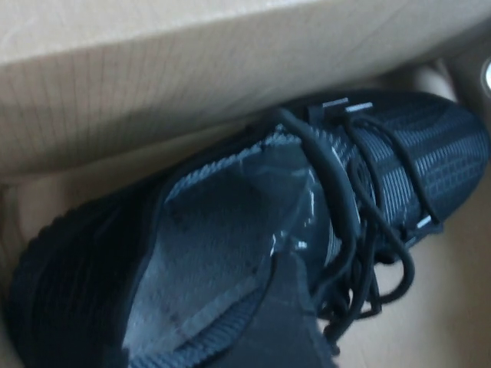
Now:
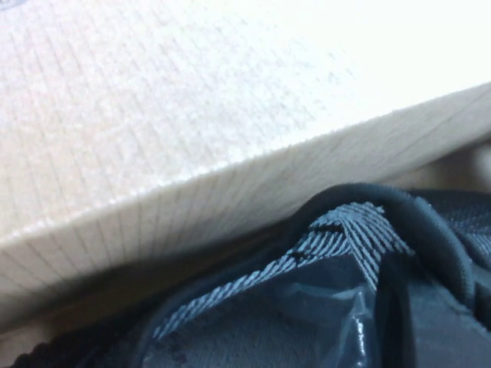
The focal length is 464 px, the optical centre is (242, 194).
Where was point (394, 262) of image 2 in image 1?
on the gripper
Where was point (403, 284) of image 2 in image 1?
on the gripper
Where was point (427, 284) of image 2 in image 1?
on the gripper
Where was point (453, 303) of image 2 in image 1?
on the gripper
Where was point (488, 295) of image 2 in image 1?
on the gripper
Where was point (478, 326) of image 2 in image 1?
on the gripper
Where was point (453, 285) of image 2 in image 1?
on the gripper
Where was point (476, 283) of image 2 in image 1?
on the gripper
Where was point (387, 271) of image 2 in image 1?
on the gripper
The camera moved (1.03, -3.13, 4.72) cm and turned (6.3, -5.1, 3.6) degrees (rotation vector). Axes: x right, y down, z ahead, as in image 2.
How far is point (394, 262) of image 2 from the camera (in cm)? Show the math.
Match in image 1: it moves with the camera, so can't triangulate
Estimated depth ≈ 10.5 cm
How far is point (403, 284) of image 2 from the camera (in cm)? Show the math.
Match in image 1: it moves with the camera, so can't triangulate
Estimated depth ≈ 9.3 cm
